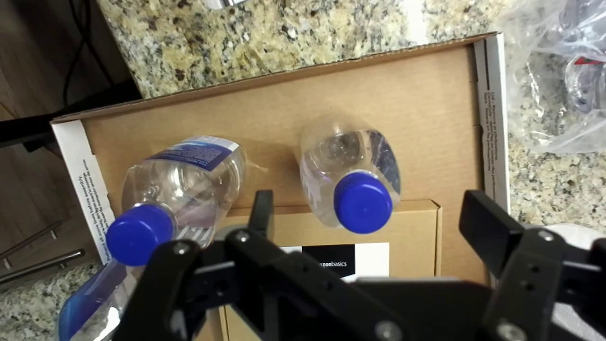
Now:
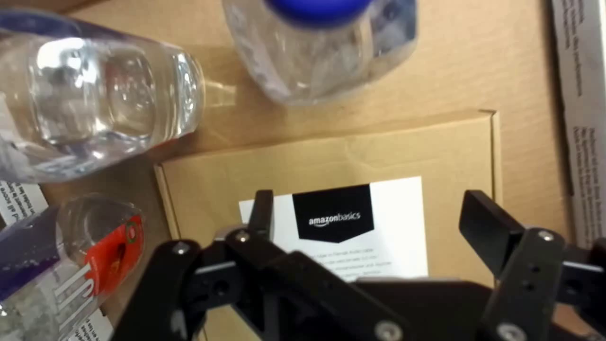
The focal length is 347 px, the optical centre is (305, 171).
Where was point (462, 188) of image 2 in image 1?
[415, 252]
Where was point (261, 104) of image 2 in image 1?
[284, 181]
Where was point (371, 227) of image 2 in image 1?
[353, 272]
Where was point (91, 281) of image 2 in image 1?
hidden
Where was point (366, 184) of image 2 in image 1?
[352, 244]
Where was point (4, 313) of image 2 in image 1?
hidden
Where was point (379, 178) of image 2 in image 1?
[361, 241]
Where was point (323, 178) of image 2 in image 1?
[324, 238]
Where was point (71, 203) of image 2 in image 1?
hidden
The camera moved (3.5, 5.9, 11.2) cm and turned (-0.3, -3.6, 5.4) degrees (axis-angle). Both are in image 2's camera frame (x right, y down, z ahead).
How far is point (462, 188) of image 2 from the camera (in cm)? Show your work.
Same point in image 1: (415, 252)
Lens distortion: small
Corrected for the turn = (415, 252) rotated by (0.3, 3.6, -5.4) degrees = (447, 240)
Parallax in y = 240 - 188 = 52 px
Pixels from centre = 240 - 171 = 69 px
Depth = (focal length * move down - pixels from centre * move ahead) / parallax = (347 * 5.9 - 69 * 11.2) / 52 = (2047.3 - 772.8) / 52 = 1274.5 / 52 = 24.5 cm
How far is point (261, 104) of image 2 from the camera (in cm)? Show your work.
Same point in image 1: (284, 181)
Lens distortion: small
Corrected for the turn = (284, 181) rotated by (0.3, 3.6, -5.4) degrees = (307, 180)
Parallax in y = 180 - 104 = 76 px
Pixels from centre = 180 - 171 = 9 px
Depth = (focal length * move down - pixels from centre * move ahead) / parallax = (347 * 5.9 - 9 * 11.2) / 76 = (2047.3 - 100.8) / 76 = 1946.5 / 76 = 25.6 cm
